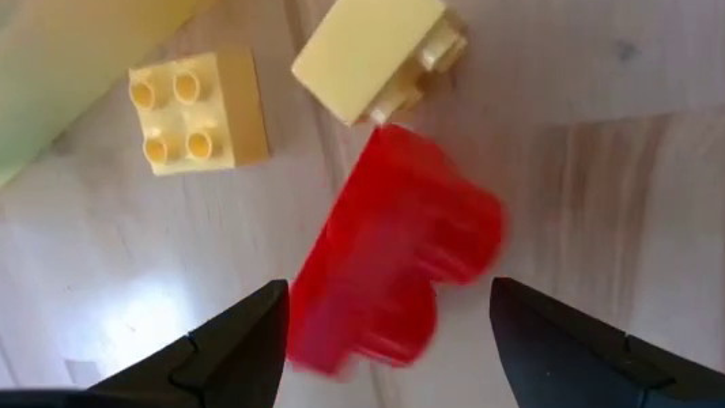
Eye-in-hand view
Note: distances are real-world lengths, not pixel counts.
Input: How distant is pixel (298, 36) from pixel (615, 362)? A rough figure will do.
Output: 11cm.
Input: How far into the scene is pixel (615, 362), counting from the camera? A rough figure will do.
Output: 7cm.
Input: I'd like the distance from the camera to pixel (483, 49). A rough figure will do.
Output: 12cm.
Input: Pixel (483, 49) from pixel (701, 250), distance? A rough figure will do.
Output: 7cm.
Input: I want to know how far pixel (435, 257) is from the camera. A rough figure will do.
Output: 11cm.
